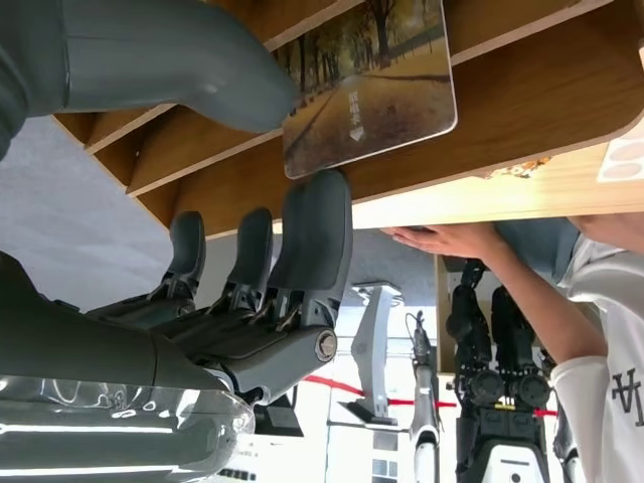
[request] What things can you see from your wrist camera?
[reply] I can see dark robot fingers, a picture card, wooden shelving, a person's arms and white shirt, and some robotic equipment in the background.
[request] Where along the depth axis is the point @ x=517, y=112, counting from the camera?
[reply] It's about 0.15 metres away.
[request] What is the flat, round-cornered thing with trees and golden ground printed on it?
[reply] It looks like a picture card or a thin printed board showing an autumn scene.
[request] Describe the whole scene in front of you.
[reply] The view is upside down or tilted, with a dark grey robotic hand on the left close to a rounded card printed with a tree-lined scene, next to wooden shelving. A person in a white shirt has a hand by the wooden furniture on the right. Behind them are robotic arms and other equipment in a bright room.
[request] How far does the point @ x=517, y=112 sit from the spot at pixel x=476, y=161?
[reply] 0.02 metres or so.
